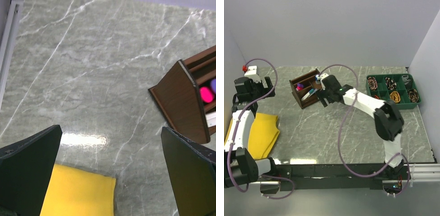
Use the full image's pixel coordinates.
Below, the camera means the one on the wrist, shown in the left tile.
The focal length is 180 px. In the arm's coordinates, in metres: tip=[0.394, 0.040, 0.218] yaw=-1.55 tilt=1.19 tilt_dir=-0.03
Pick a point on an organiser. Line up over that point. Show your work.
Organiser: pixel (185, 105)
Going straight down, the gripper lands at: (102, 149)
Error right in the image ≈ 0.127 m
Error up in the image ≈ 0.063 m
Image right, in the arm's axes = (cos(yaw), sin(yaw)) = (cos(-1.55), sin(-1.55)) = (0.021, -1.000)
Image up, in the arm's axes = (-sin(yaw), cos(yaw)) = (1.000, 0.021)
Move = error right × image right + error up × image up = 0.127 × (0.021, -1.000) + 0.063 × (1.000, 0.021) = (0.066, -0.126) m
Goal = tip + move = (0.394, 0.040) + (0.066, -0.126) = (0.460, -0.086) m
Distance to move = √(0.066² + (-0.126)²) = 0.142 m
Already lined up (within 0.02 m)? 0.142 ≥ 0.02, so no
